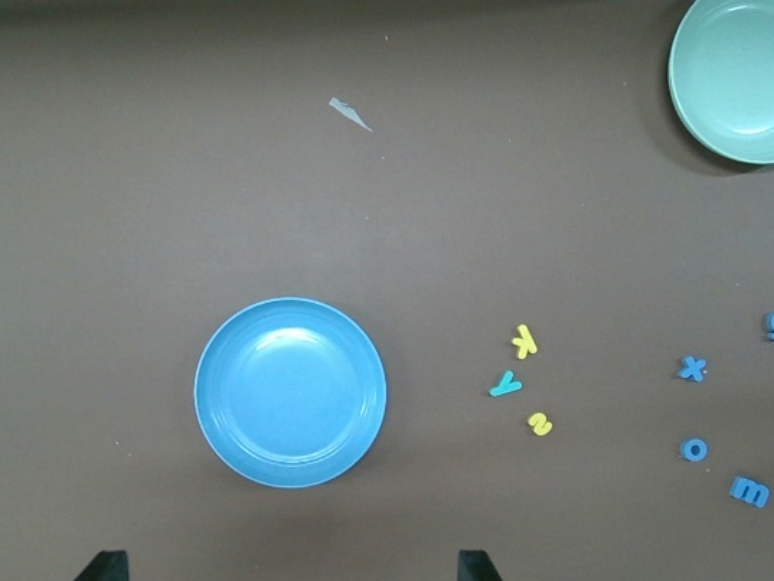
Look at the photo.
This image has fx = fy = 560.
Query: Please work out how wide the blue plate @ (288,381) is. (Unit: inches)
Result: 7.7
